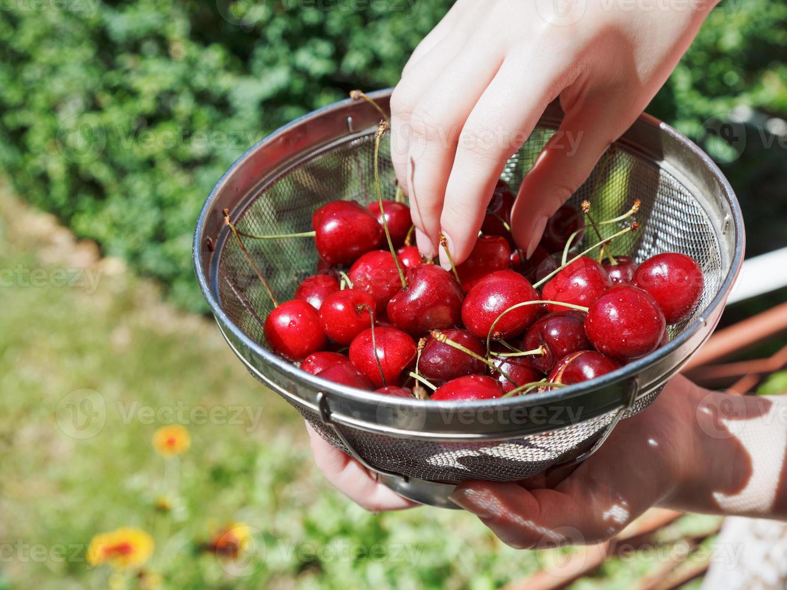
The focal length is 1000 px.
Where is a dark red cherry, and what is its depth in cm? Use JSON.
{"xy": [497, 303], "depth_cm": 34.1}
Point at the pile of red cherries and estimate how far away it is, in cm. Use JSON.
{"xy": [473, 307], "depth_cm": 34.7}
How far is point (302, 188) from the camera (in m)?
0.41
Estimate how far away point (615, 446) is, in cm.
39.2
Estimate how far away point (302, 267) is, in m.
0.43
